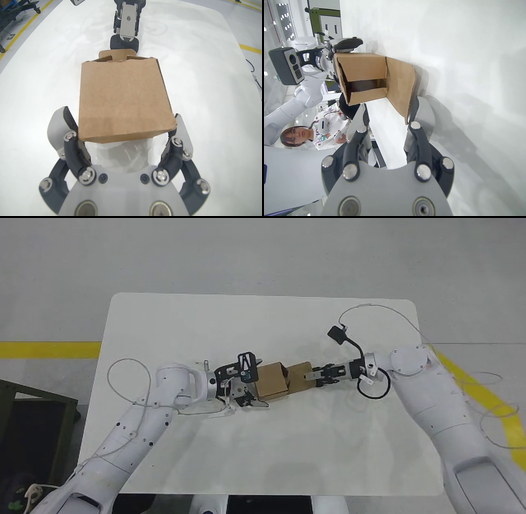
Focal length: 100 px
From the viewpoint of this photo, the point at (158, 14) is 279 mm away.
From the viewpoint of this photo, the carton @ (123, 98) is 87 mm away.
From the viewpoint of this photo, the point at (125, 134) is 78 mm away.
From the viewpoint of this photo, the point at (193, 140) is 153 mm away.
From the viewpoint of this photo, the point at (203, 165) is 138 mm away.
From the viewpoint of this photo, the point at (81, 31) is 247 mm away.
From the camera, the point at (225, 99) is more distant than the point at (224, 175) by 48 mm.
